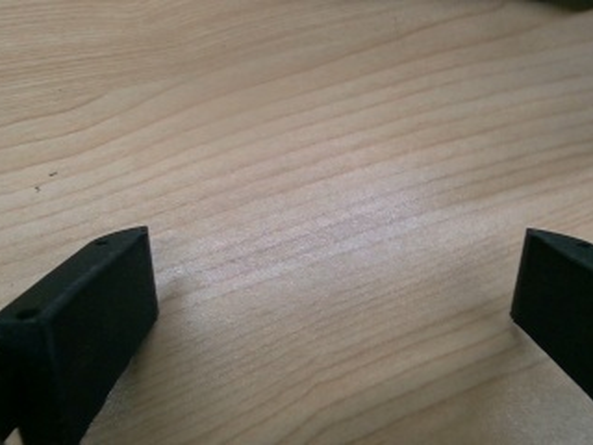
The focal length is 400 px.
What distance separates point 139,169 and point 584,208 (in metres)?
0.171

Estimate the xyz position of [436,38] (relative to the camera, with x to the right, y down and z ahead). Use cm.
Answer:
(6.6, -8.7, 18.9)

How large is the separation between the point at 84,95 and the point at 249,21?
87 millimetres

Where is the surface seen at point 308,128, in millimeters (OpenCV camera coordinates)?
(5, -39, 168)

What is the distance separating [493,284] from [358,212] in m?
0.052

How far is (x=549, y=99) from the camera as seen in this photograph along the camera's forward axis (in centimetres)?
17.3

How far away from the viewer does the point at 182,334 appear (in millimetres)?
127

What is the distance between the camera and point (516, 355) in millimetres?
126

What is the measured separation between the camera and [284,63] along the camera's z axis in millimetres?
185

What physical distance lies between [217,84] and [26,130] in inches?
3.15

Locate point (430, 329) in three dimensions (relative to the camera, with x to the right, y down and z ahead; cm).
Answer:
(4.3, 3.4, 13.0)

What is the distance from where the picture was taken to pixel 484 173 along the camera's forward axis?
160mm

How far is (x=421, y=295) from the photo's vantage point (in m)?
0.135

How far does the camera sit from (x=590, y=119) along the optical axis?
169 millimetres

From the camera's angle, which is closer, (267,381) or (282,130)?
(267,381)

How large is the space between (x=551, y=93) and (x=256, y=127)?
12.9cm

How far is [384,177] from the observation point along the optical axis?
157 millimetres

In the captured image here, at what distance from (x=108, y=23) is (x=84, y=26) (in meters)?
0.011

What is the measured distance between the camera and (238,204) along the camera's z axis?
0.491 ft

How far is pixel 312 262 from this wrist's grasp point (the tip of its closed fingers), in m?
0.027

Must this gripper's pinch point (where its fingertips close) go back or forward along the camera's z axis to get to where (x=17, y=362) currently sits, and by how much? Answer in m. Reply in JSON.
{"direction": "back", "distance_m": 0.053}

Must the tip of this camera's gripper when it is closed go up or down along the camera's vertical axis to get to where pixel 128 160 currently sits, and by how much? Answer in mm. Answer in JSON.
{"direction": "up", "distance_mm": 32}

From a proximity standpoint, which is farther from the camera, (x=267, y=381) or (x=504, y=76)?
(x=504, y=76)

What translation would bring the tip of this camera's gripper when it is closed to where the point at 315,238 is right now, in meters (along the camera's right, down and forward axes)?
(-0.002, -0.002, 0.030)

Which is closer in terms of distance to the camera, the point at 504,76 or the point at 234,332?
the point at 234,332
